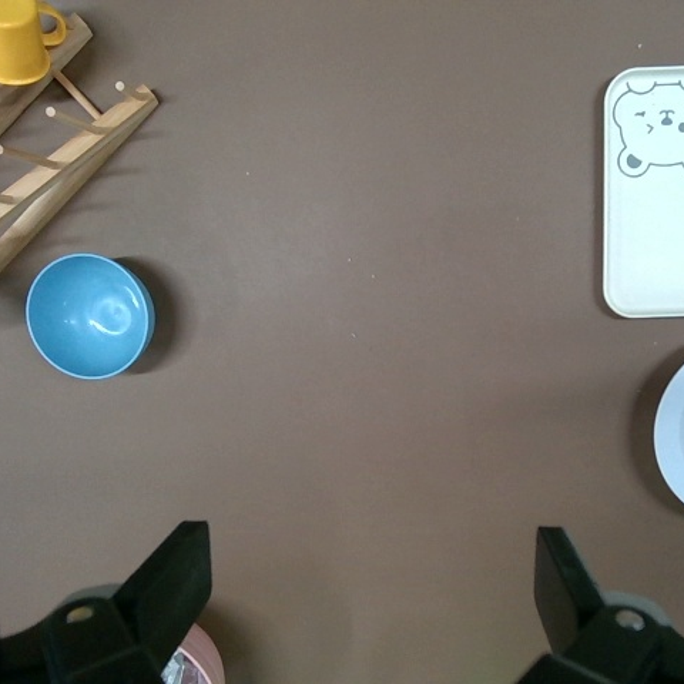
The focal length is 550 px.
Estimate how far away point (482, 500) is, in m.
0.653
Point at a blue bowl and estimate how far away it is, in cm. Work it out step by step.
Position in the image: (89, 309)
Opposite edges: (43, 270), (133, 361)
Apparent size = √((133 - 43)² + (361 - 270)²) = 128 px
Physical size ≈ 13.2 cm
Depth = focal length · physical size / apparent size = 550 · 13.2 / 128 = 56.7 cm
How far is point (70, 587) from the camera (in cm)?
68.0
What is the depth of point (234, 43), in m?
0.601
